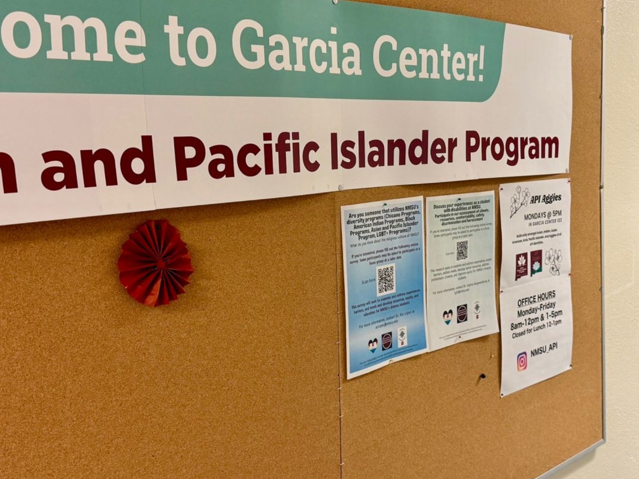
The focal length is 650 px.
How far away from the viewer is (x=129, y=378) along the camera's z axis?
924mm

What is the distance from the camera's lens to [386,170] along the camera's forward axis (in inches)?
45.1

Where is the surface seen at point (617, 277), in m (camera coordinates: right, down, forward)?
(0.80, 0.10, 1.70)

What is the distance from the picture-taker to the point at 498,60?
1293mm

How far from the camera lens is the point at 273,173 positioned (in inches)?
39.3

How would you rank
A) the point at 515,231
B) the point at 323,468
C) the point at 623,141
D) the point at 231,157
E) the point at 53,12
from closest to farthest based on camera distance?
the point at 53,12, the point at 231,157, the point at 323,468, the point at 515,231, the point at 623,141

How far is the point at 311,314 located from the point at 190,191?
12.6 inches

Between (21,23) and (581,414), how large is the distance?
59.4 inches

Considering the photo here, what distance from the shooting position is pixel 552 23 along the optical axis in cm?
141

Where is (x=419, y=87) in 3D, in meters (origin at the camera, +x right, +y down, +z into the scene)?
(0.18, -0.28, 1.16)

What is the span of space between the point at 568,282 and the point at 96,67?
1169mm

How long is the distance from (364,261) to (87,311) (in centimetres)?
48

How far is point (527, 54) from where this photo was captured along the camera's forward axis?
1.35 metres

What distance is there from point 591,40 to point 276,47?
0.92 m

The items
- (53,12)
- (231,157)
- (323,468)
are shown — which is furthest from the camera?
(323,468)

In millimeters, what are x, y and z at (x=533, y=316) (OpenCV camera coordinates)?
(489, 174, 1460)

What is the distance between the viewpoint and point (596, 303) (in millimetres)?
1627

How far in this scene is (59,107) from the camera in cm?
80

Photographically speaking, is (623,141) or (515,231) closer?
(515,231)

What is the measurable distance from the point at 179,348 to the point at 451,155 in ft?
2.04

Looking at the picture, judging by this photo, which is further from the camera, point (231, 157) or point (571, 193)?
point (571, 193)

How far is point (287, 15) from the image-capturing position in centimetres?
98
